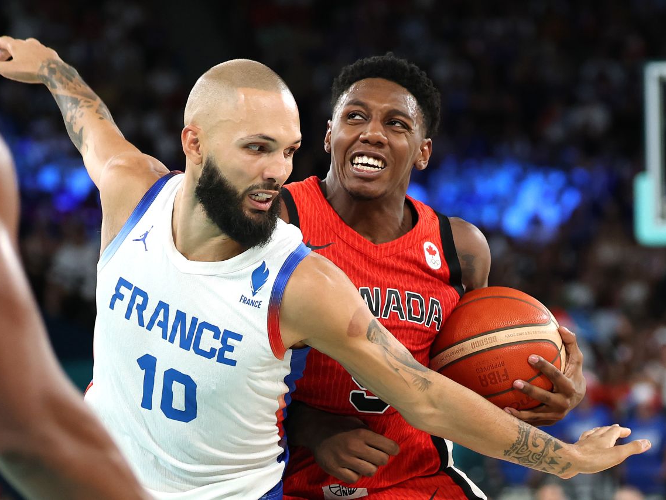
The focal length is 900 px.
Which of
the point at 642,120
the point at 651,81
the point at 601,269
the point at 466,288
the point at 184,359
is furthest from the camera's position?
the point at 642,120

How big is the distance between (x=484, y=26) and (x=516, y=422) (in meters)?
12.6

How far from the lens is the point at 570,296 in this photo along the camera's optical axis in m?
11.0

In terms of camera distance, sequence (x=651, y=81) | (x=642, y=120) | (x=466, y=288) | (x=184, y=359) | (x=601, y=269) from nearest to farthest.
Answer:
(x=184, y=359) < (x=466, y=288) < (x=651, y=81) < (x=601, y=269) < (x=642, y=120)

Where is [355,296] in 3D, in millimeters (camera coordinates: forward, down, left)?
(2879, 148, -73)

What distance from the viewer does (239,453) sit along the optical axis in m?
3.06

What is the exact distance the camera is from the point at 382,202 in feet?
12.4

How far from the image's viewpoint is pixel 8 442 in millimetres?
1288

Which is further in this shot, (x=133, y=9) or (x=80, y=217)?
(x=133, y=9)

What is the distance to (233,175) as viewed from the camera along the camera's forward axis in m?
2.91

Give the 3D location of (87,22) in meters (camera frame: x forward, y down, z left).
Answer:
(15.08, -3.82, 4.12)

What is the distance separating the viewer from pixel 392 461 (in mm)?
3565

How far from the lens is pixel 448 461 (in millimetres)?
3735

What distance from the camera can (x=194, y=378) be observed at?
2.92m

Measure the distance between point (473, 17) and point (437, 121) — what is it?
11.7m

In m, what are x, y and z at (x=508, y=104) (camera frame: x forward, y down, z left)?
(13.69, -2.22, -2.68)

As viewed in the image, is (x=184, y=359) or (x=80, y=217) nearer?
(x=184, y=359)

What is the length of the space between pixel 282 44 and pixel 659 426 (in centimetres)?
938

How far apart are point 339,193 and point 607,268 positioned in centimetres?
827

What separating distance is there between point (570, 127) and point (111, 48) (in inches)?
291

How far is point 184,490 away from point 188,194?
1.00 m

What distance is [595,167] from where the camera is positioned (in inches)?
489
